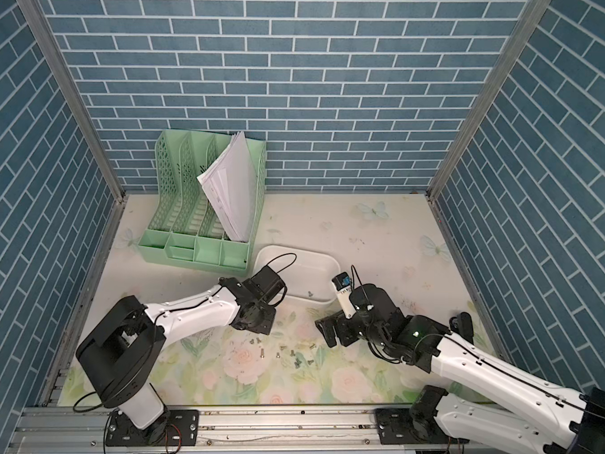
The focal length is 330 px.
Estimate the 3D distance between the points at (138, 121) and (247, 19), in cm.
45.8
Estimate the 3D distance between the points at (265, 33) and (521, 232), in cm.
83.2
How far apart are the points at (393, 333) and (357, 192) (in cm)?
76.8
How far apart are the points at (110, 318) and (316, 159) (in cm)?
87.0
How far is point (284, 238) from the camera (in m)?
1.096
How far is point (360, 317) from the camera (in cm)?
62.9
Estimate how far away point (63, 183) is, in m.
0.927
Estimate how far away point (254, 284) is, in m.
0.701
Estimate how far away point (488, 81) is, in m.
0.939
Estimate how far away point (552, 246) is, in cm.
76.2
